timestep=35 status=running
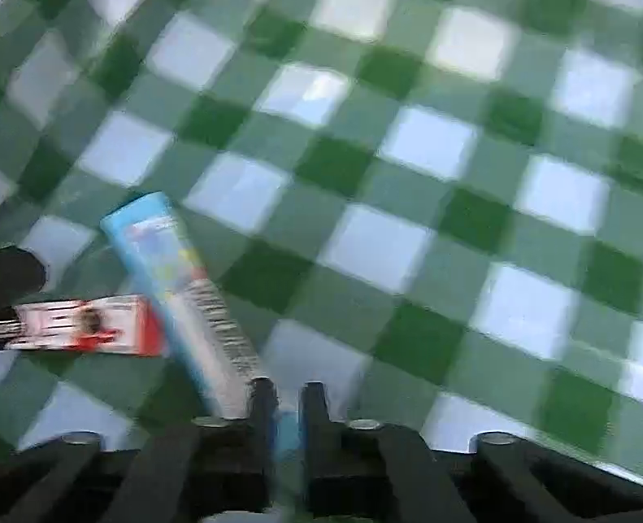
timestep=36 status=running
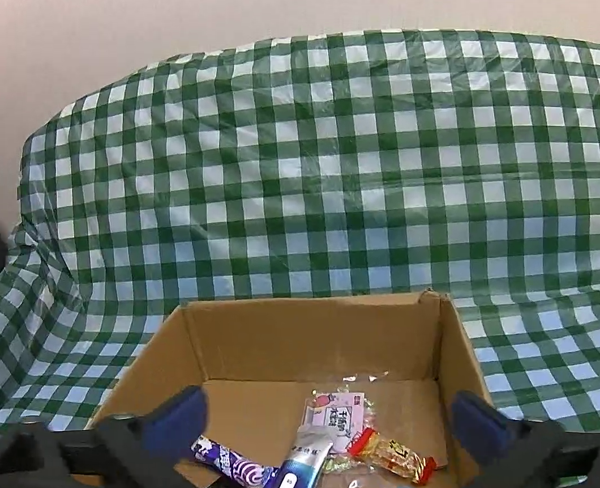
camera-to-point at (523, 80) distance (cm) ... 56.9
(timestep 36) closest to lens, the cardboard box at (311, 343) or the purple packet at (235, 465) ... purple packet
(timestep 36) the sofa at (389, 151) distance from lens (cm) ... 61.5
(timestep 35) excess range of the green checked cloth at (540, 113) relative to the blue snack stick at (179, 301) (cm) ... 6.3
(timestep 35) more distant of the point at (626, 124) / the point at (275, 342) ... point at (626, 124)
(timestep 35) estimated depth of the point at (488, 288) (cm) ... 22.1
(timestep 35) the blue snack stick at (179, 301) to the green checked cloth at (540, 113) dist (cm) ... 18.0
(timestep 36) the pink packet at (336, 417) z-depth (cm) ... 36.9
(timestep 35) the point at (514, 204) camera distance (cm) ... 24.0
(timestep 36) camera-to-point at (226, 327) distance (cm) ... 44.6
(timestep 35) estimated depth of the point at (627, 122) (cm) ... 25.1
